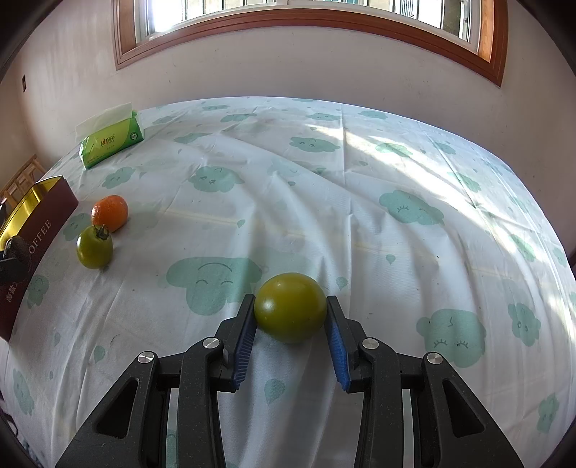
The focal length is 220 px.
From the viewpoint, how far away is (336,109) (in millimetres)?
388

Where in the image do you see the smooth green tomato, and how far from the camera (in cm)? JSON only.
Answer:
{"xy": [290, 306], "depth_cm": 9.6}

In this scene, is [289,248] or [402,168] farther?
[402,168]

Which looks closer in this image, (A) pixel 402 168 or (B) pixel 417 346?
(B) pixel 417 346

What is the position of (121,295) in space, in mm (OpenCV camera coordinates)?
(-124, 38, 126)

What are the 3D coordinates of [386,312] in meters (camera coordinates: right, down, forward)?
(0.061, 0.043, 0.124)

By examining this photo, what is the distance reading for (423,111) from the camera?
1.737ft

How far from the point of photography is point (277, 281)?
0.342ft

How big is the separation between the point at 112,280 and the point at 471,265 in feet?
0.987

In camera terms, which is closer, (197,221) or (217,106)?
(197,221)

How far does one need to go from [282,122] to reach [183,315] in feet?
1.054

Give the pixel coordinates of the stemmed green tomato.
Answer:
(94, 247)

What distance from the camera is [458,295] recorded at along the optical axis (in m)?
0.127

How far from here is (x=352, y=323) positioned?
93 mm

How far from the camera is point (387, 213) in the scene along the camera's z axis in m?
0.180

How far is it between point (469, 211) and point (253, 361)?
266mm

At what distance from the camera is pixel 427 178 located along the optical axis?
0.229m

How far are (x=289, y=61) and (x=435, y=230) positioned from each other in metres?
0.679

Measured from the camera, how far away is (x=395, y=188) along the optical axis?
8.09 inches
